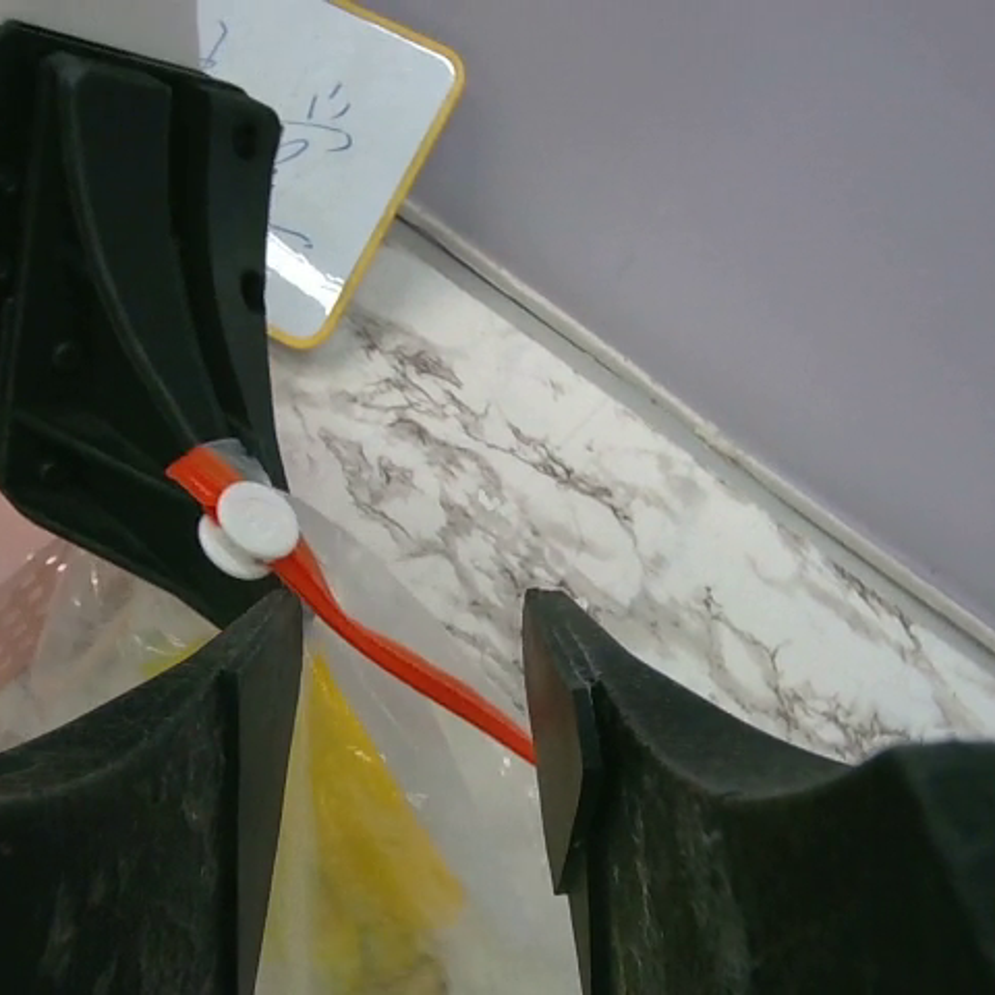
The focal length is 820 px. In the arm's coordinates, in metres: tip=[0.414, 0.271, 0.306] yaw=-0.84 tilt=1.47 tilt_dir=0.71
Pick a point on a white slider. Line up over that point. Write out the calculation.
White slider: at (253, 533)
Where the gripper would land: (329, 873)
Gap right in the image ≈ -0.031 m
Gap up in the image ≈ 0.018 m
Image right, in the arm's axes = (cos(yaw), sin(yaw)) = (cos(-0.84), sin(-0.84)) = (0.667, -0.745)
Image up, in the arm's axes = (-sin(yaw), cos(yaw)) = (0.745, 0.667)
Move = gap right × image right + gap up × image up = -0.031 × (0.667, -0.745) + 0.018 × (0.745, 0.667) = (-0.007, 0.035) m
Goal = tip + move = (0.414, 0.271) + (-0.007, 0.035) = (0.407, 0.306) m
Length of the move = √((-0.007)² + 0.035²) = 0.036 m
Lined up to begin with (within 0.02 m)? 0.036 ≥ 0.02, so no
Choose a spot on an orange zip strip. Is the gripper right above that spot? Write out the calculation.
Orange zip strip: at (204, 471)
Where the gripper would land: (329, 873)
Gap right in the image ≈ -0.041 m
Gap up in the image ≈ 0.027 m
Image right, in the arm's axes = (cos(yaw), sin(yaw)) = (cos(-0.84), sin(-0.84)) = (0.667, -0.745)
Image up, in the arm's axes = (-sin(yaw), cos(yaw)) = (0.745, 0.667)
Move = gap right × image right + gap up × image up = -0.041 × (0.667, -0.745) + 0.027 × (0.745, 0.667) = (-0.007, 0.049) m
Goal = tip + move = (0.414, 0.271) + (-0.007, 0.049) = (0.407, 0.320) m
Length of the move = √((-0.007)² + 0.049²) = 0.049 m
Lined up (within 0.02 m)? 0.049 ≥ 0.02, so no
